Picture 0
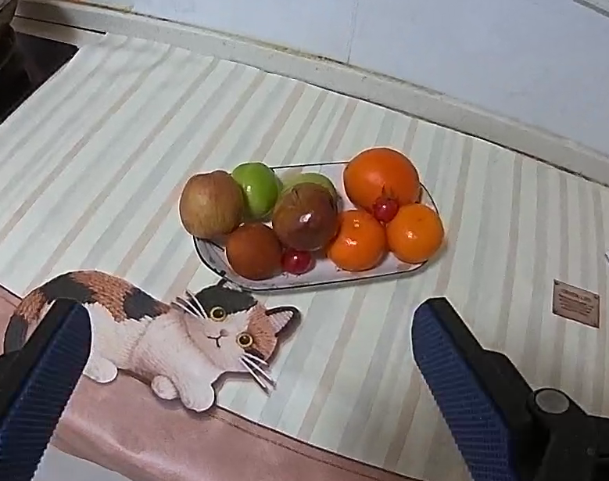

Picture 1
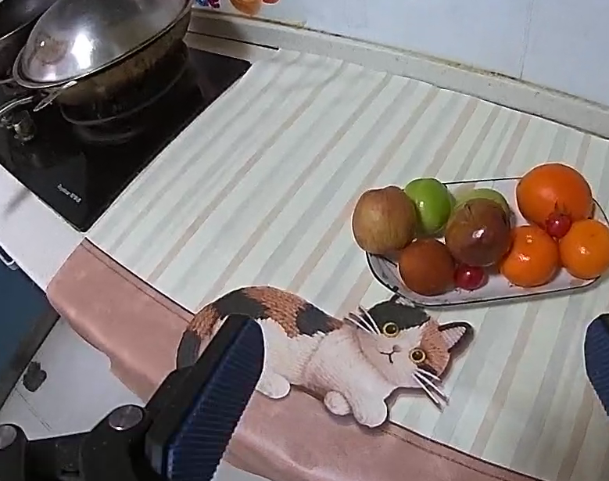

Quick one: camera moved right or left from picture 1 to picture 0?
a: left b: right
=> b
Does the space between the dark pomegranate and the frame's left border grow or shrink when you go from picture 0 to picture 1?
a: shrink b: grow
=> b
